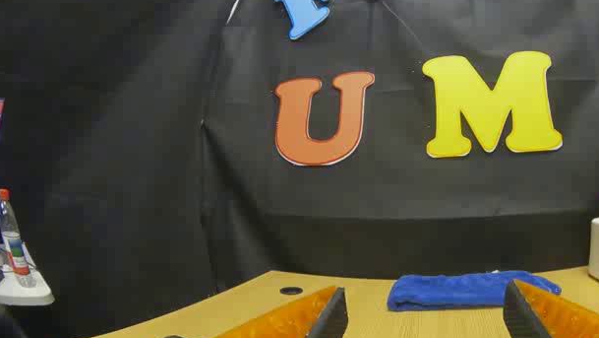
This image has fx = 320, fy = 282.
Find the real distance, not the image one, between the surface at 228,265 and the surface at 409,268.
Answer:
581 millimetres.
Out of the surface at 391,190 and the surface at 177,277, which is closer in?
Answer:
The surface at 391,190.
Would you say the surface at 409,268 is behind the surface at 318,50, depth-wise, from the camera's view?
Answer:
No.
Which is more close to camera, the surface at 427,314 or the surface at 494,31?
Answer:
The surface at 427,314.
